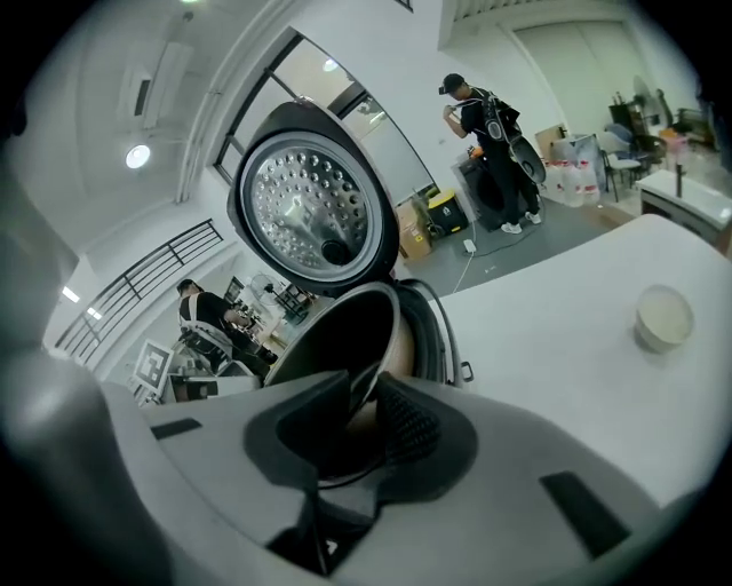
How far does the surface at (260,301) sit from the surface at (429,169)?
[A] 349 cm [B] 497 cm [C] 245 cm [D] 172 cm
[B]
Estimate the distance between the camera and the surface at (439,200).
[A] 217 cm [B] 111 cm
[A]
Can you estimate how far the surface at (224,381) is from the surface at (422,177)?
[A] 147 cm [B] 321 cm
[B]
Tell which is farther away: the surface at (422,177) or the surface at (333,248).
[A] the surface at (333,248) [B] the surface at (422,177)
[B]
